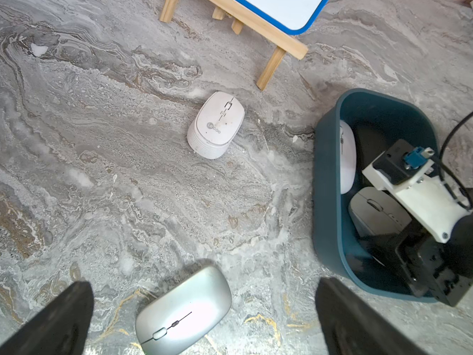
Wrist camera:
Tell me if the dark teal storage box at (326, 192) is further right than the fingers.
Yes.
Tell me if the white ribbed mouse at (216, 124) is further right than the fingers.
Yes.
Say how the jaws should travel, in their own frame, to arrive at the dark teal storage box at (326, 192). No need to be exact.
Right by 15cm, down by 9cm, forward by 18cm.
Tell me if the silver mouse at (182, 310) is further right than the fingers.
No.
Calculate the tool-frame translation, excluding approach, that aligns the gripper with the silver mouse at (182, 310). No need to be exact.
Left by 2cm, down by 17cm.
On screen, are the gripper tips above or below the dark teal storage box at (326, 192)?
Below.
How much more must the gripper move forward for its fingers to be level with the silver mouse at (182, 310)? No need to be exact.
~10cm.
